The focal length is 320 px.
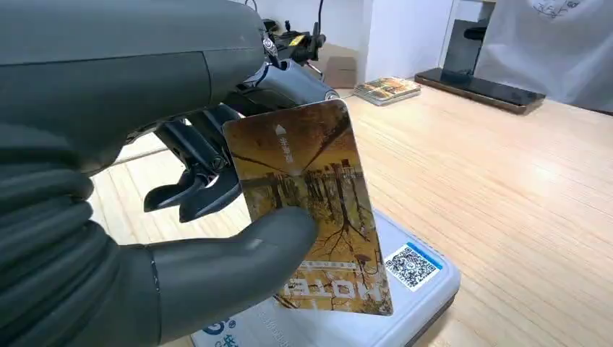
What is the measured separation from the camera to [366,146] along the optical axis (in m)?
0.327

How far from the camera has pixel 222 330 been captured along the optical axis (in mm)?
147

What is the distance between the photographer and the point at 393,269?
173 mm
